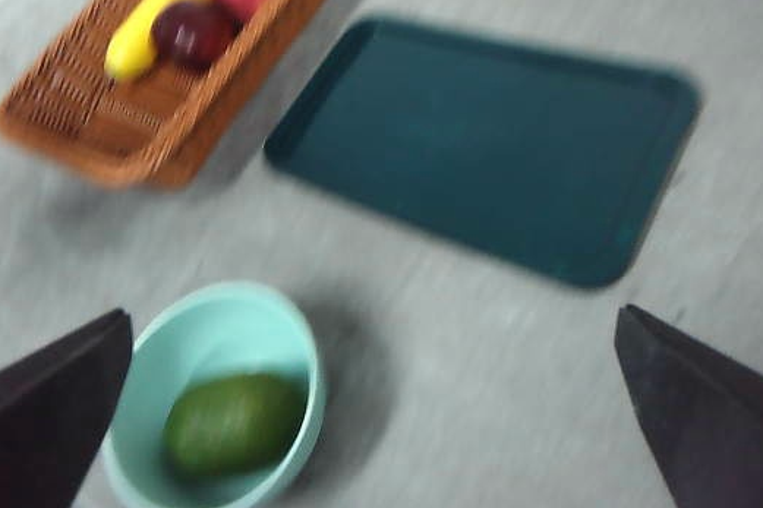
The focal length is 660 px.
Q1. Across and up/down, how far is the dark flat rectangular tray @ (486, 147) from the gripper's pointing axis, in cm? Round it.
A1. 7 to the right, then 7 down

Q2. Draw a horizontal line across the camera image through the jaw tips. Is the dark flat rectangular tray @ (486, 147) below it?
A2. no

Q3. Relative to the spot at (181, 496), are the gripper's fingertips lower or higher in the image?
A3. higher

